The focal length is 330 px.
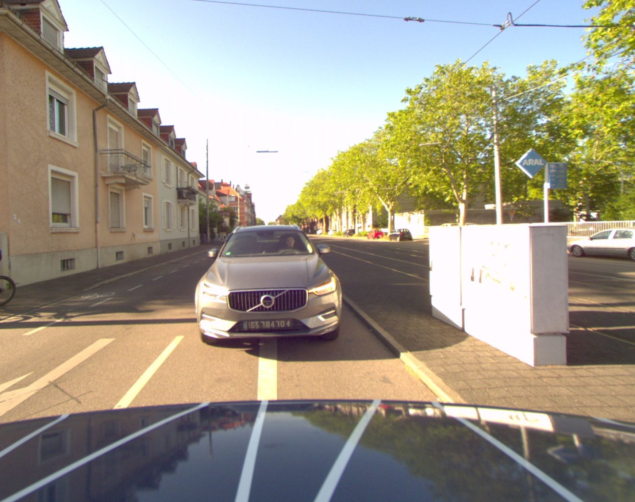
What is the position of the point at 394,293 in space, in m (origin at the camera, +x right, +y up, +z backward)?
(1.70, -0.97, -8.26)

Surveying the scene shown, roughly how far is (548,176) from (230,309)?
29.0 metres

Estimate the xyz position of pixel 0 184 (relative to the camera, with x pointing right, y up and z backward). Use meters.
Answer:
(-8.73, 1.81, -7.78)

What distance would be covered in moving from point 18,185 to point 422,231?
139 ft

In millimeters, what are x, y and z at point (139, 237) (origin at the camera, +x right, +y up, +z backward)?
(-10038, 735, -17221)

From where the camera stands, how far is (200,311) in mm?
3927

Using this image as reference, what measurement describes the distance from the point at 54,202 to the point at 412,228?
45.6 metres

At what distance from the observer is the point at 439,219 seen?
46.7m

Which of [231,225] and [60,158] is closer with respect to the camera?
[60,158]

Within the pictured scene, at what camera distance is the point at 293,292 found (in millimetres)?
3958

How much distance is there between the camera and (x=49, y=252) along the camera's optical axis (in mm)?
9697

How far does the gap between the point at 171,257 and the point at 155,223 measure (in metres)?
2.62

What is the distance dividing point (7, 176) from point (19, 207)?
0.93m

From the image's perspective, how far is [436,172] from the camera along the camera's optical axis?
3525 centimetres

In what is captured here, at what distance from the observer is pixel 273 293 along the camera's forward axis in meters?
3.87

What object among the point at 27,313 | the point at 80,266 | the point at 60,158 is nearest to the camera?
the point at 27,313

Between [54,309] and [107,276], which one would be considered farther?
[107,276]

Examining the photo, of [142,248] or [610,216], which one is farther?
[610,216]

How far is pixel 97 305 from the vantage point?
7.43m

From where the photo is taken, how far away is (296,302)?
12.7 feet

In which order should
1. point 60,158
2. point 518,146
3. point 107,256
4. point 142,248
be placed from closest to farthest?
point 60,158
point 107,256
point 142,248
point 518,146

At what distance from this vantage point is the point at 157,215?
20255 millimetres

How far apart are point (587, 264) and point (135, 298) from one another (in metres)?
17.5
